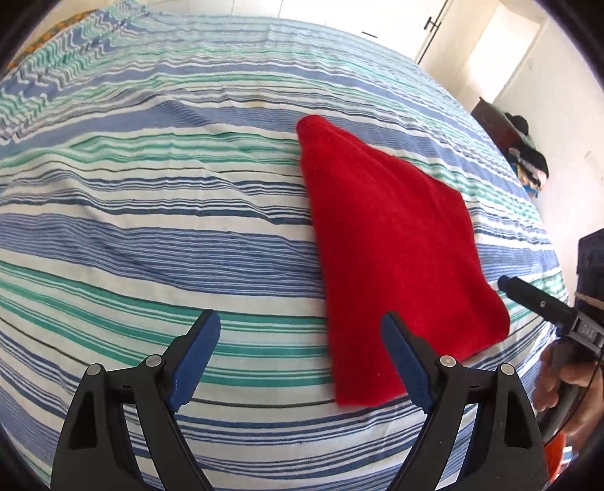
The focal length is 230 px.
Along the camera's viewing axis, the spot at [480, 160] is 38.6 cm out.
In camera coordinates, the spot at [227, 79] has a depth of 30.0 cm.
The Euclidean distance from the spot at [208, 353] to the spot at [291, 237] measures 11.3 cm.
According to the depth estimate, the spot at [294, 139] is 24.5 cm from the camera.
